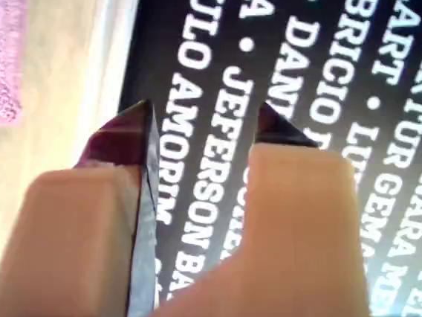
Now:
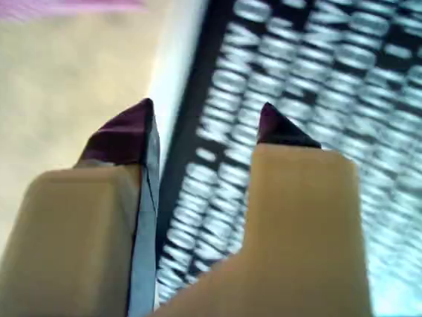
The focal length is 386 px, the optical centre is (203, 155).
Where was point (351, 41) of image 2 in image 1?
[330, 94]
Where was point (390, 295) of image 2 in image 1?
out of view
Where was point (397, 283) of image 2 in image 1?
out of view
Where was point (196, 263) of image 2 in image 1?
out of view
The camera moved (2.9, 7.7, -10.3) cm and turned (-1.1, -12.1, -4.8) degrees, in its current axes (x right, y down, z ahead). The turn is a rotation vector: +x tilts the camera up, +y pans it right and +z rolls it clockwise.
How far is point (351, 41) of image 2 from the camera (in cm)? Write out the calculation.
In image 1: (330, 94)
Lens distortion: small
Without the rotation = (330, 94) rotated by (1.1, 12.1, 4.8) degrees = (435, 95)
Parallax in x = 435 - 351 = 84 px
Pixels from centre = 435 - 203 = 232 px
Depth = (focal length * move right - pixels from centre * move ahead) / parallax = (386 * 2.9 - 232 * (-10.3)) / 84 = (1119.4 - (-2389.6)) / 84 = 3509 / 84 = 41.8 cm
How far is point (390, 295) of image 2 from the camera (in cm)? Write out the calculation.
In image 1: out of view, so can't triangulate
Depth: about 50.0 cm
